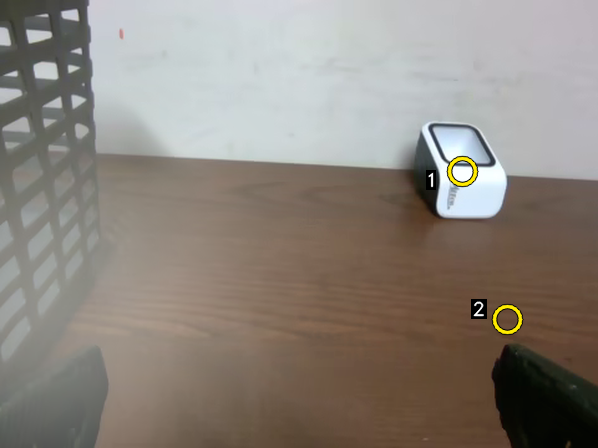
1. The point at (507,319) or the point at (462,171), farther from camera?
point at (462,171)
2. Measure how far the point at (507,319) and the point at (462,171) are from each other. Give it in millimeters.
189
